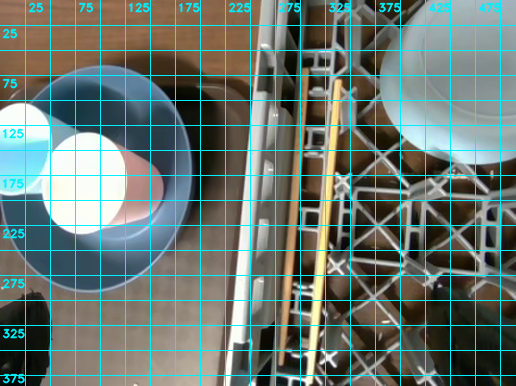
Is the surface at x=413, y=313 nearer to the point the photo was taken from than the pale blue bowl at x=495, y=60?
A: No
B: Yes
A
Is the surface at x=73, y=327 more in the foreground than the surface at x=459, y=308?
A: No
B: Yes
A
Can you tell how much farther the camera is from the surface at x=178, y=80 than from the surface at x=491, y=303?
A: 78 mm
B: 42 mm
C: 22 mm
A
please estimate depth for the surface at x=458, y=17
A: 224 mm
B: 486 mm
A
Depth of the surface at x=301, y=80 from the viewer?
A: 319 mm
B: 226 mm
A
